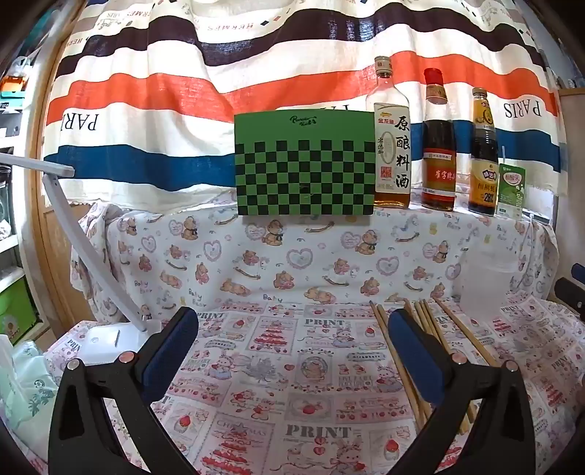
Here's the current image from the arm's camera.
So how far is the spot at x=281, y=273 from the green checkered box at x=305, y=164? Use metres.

Somewhere around 0.157 metres.

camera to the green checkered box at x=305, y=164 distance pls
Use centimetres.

The camera is 25.5 centimetres from the green checkered box at x=305, y=164.

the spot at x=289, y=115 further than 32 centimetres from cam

nope

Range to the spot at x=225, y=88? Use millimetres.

Roughly 286 millimetres.

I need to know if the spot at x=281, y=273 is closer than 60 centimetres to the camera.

yep

